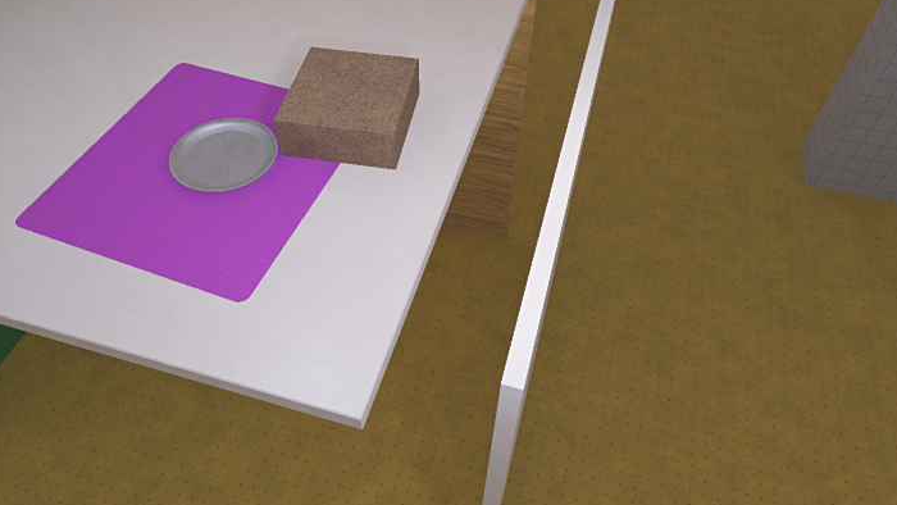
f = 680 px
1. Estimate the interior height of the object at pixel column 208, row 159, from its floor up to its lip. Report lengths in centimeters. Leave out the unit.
1.0
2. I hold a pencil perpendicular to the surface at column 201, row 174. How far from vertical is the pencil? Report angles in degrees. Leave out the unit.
0
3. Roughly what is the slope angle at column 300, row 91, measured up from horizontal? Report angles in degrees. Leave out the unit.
0
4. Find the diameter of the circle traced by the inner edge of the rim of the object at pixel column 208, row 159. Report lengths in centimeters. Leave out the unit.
15.8
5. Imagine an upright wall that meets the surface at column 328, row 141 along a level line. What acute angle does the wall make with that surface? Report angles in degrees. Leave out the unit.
0
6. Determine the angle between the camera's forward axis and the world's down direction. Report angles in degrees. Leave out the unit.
38
